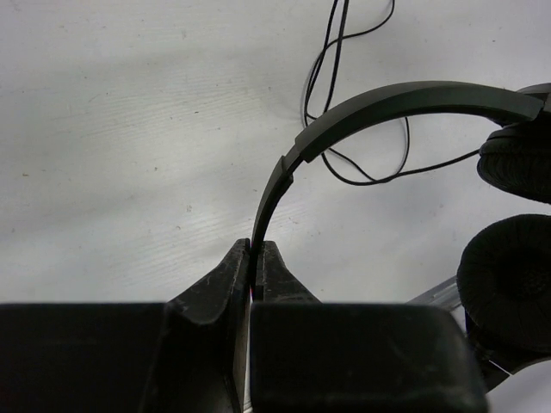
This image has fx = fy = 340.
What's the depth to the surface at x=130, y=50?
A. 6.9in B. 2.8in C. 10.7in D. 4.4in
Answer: C
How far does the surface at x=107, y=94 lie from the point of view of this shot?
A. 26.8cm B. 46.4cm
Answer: A
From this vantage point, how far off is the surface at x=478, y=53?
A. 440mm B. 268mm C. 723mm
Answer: A
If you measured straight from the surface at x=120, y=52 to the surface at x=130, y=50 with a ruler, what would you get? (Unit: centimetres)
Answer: 0.8cm
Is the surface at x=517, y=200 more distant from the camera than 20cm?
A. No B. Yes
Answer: B
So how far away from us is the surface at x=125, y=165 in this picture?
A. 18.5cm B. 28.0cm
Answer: B
